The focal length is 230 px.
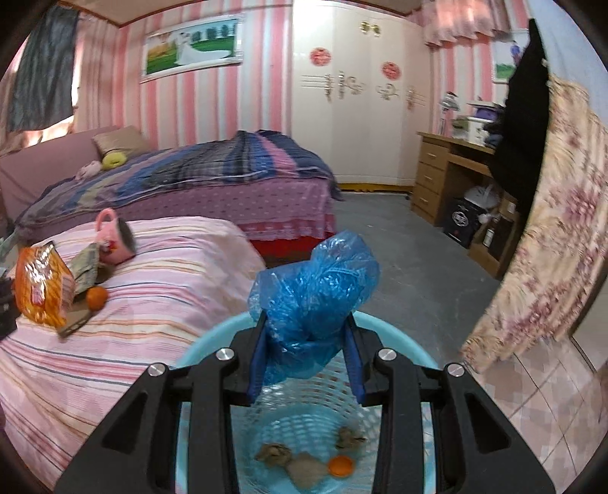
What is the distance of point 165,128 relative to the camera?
2.24 meters

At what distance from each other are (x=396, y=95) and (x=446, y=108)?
65.4 centimetres

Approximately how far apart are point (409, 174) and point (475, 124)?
1.10m

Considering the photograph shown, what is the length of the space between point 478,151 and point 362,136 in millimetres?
1228

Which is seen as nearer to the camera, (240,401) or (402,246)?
(240,401)

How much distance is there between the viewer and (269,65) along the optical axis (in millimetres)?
2103

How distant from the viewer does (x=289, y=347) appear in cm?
9.7

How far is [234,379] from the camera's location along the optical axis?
2.61 inches

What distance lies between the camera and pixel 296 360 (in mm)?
99

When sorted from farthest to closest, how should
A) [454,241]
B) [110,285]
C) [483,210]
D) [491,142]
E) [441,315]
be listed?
[454,241], [483,210], [491,142], [441,315], [110,285]

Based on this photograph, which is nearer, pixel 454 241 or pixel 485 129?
pixel 485 129

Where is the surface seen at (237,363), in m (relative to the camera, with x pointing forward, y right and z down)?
(0.073, -0.024, 0.040)

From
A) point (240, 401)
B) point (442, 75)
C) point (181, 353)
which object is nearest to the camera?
point (240, 401)

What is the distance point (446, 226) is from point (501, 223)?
552 millimetres

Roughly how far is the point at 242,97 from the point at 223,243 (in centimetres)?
259.2

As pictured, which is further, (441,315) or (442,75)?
(442,75)

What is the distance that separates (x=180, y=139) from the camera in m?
2.36

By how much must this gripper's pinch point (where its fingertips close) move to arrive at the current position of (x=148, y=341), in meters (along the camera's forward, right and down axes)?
(0.074, -0.175, 0.065)

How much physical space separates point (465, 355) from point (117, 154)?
2699mm

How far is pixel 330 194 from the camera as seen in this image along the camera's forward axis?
923mm

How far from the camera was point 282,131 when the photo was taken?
2.56 m

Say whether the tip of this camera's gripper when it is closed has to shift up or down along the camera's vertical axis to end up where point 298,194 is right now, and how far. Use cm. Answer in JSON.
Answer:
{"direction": "up", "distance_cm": 25.1}

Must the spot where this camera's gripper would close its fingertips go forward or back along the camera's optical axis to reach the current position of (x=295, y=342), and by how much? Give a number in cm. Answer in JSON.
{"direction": "back", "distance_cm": 3.1}

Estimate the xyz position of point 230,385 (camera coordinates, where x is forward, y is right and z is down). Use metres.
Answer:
(0.063, -0.024, 0.044)

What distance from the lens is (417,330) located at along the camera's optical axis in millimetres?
831

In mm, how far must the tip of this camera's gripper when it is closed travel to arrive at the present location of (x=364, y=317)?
135

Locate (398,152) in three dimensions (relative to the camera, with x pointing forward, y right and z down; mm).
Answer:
(2256, 1015, -1053)
